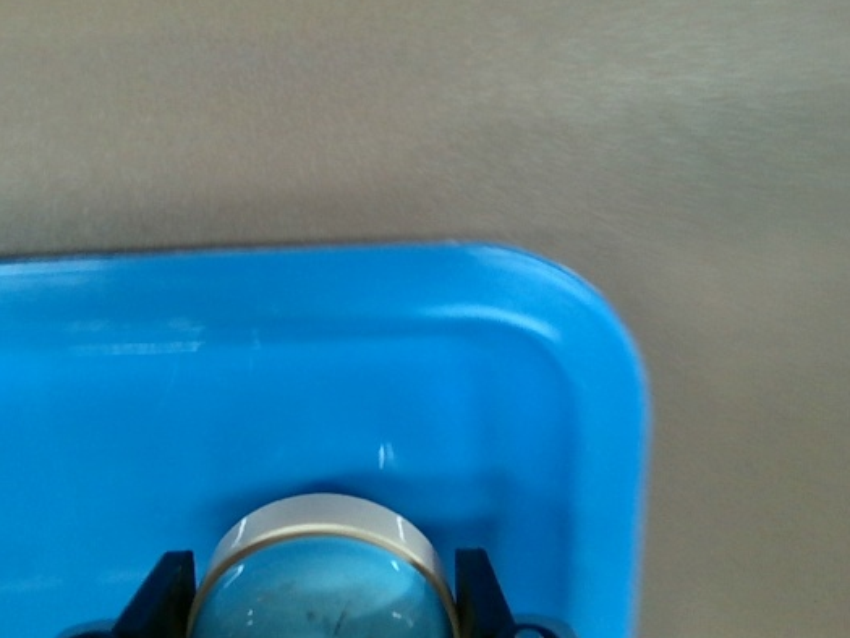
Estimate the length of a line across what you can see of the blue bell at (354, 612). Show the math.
Actual size ≈ 5.6 cm
Edges: (190, 612), (455, 612)
Size in the image = 455 - 190 = 265 px
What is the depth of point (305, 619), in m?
0.118
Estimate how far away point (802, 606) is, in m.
0.170
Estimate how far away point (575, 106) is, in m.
0.140
